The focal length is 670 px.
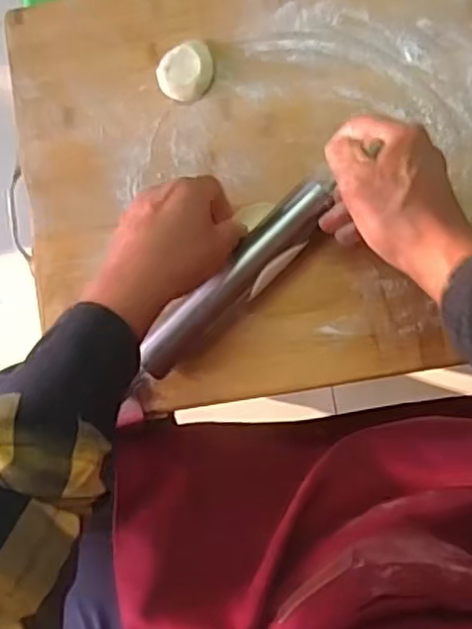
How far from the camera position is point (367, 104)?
557 mm

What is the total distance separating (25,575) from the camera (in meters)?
0.349

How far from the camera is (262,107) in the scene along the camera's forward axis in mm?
571

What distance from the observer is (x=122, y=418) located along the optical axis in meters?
0.574

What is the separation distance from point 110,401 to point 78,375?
3.2cm

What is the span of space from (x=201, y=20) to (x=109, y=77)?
9.7cm

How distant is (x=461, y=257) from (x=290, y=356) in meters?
0.207

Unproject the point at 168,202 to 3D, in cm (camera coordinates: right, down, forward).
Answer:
(-4.7, -8.0, 47.3)

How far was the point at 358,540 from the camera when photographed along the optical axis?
490mm

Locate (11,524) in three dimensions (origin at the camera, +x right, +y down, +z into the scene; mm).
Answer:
(-114, 106, 355)

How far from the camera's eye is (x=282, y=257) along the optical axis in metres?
0.540

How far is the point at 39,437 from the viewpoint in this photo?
37.0cm

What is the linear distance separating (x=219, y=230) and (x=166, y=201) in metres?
0.048

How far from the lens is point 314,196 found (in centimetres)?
52.2

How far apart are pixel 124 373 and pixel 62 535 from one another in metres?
0.102

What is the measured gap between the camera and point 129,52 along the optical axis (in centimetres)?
59.8

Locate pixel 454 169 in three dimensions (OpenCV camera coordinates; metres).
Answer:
(0.182, -0.121, 0.540)
